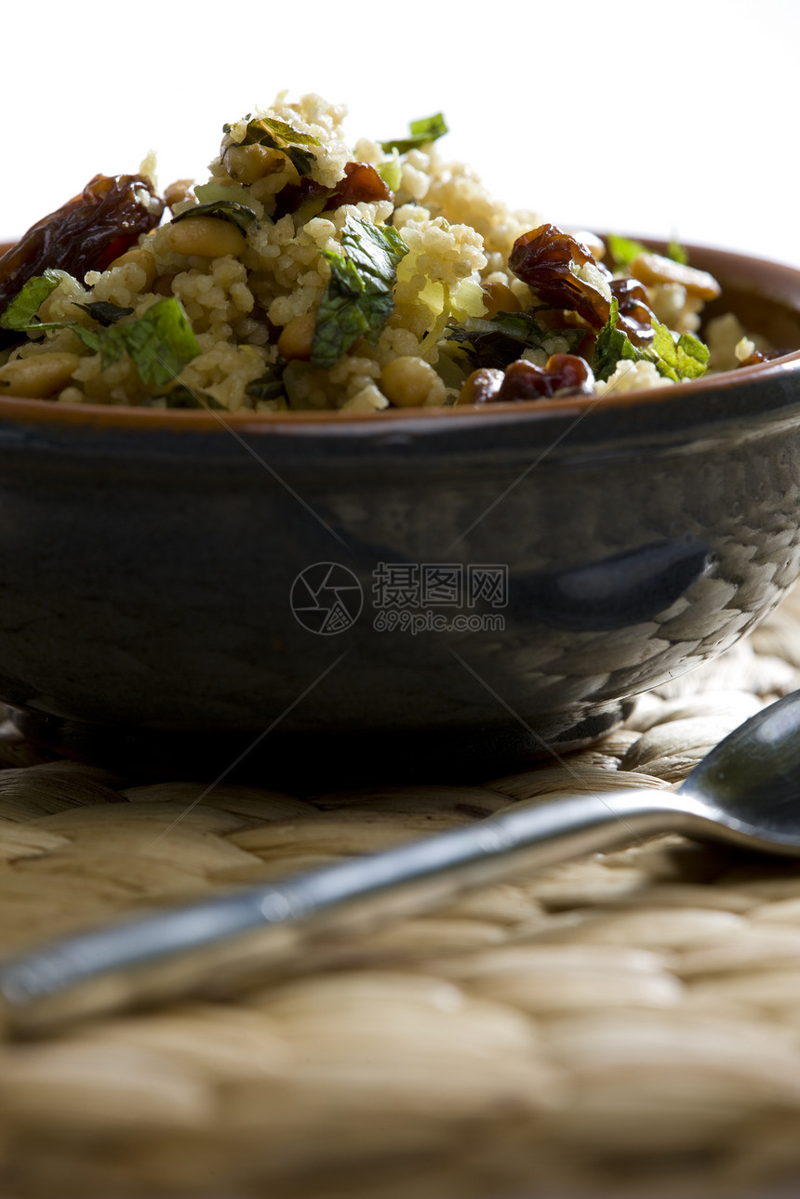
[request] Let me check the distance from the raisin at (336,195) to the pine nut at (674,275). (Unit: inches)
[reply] Straight line: 2.8 inches.
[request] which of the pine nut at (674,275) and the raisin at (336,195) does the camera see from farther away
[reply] The pine nut, by depth.
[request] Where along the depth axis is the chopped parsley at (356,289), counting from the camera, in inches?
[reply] The depth is 9.8 inches.
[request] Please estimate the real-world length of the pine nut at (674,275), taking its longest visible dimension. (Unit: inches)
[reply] Approximately 0.6 inches.
